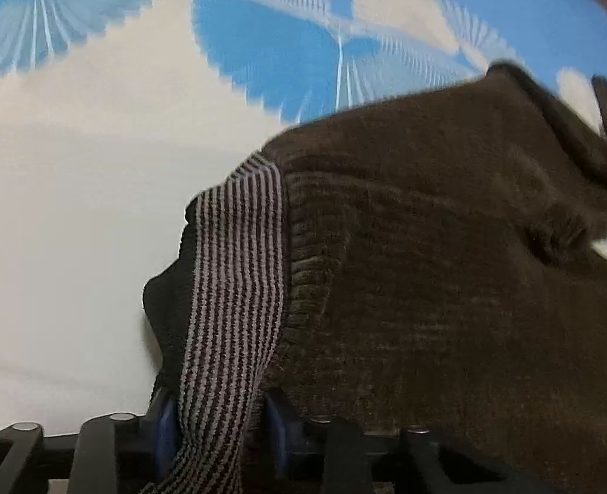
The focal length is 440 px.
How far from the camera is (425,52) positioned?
41.8 centimetres

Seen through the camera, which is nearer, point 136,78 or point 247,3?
point 136,78

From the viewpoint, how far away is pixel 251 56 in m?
0.330

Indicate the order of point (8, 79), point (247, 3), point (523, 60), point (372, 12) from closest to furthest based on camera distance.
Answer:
point (8, 79), point (247, 3), point (372, 12), point (523, 60)

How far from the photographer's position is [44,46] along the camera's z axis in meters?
0.273

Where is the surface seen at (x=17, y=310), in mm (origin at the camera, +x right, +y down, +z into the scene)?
(-150, 32, 197)

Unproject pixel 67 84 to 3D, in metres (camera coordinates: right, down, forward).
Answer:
(-0.160, -0.120, 0.265)

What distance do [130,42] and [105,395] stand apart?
0.849 ft

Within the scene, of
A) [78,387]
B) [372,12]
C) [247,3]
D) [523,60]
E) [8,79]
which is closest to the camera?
[78,387]

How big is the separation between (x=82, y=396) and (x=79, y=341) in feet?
0.096

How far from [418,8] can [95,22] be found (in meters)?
0.359

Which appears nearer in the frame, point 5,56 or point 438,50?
point 5,56

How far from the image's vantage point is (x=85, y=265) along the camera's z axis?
220 mm

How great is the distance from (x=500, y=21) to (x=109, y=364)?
64.7cm

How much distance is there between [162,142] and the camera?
26.9cm

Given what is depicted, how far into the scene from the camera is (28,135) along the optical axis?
0.240 meters

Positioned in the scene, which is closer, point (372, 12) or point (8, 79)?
point (8, 79)

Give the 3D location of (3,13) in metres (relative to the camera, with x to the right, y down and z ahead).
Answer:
(-0.243, -0.212, 0.277)

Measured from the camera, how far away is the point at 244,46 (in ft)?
1.092

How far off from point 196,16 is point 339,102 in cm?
14.1

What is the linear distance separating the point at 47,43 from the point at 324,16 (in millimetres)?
251

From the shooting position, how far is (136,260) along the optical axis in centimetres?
23.2

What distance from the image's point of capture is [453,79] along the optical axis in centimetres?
41.4
